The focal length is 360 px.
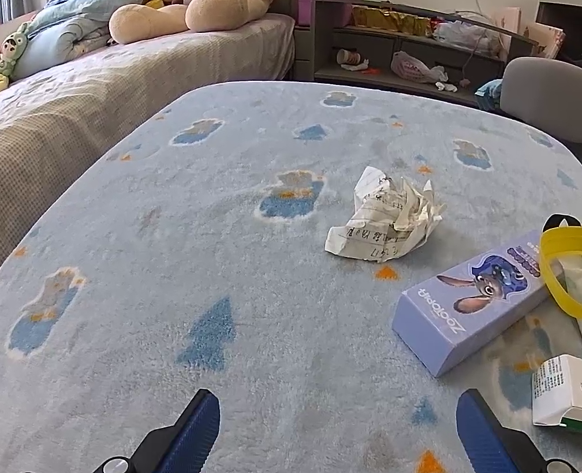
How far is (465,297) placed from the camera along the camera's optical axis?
0.584 ft

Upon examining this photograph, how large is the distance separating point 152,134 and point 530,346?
48.6 cm

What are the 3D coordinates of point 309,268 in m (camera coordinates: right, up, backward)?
(0.012, -0.022, -0.242)

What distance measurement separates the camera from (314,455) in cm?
14.3

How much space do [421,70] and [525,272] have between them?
121.1cm

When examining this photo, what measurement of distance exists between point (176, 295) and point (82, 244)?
4.91 inches

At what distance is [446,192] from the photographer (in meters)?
0.32

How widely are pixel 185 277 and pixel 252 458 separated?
133 mm

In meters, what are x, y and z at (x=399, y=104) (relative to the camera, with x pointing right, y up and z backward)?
(0.167, 0.223, -0.535)

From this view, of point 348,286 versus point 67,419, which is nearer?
point 67,419

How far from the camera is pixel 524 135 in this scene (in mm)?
489

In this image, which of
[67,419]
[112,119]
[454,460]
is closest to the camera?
[454,460]

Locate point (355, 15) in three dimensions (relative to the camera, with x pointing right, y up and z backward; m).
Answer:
(0.265, 1.100, -1.480)

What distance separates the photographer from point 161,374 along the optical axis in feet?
0.59

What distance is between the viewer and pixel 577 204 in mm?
330

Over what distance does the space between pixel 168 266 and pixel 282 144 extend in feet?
0.69

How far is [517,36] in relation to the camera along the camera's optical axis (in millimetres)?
928

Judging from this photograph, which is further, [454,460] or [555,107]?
[555,107]

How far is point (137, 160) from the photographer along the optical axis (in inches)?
15.46

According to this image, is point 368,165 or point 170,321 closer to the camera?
point 170,321

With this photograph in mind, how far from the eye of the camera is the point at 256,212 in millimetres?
295

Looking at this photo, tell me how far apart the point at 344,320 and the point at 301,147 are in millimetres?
238

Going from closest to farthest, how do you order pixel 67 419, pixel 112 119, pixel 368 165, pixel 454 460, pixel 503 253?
pixel 454 460 → pixel 67 419 → pixel 503 253 → pixel 368 165 → pixel 112 119
